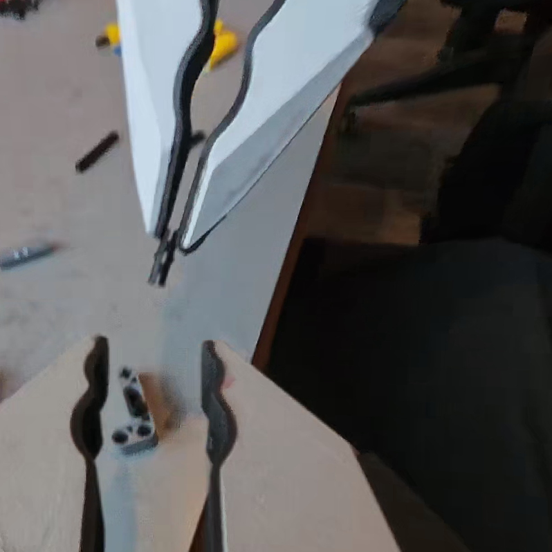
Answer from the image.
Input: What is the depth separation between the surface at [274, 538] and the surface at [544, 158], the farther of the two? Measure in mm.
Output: 709 mm
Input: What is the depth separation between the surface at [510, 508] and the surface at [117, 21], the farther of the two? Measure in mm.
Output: 135 mm
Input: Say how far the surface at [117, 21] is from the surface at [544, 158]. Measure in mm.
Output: 568 mm
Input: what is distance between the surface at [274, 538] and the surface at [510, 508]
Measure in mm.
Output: 212 mm
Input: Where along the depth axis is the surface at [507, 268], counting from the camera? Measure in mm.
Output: 336 mm
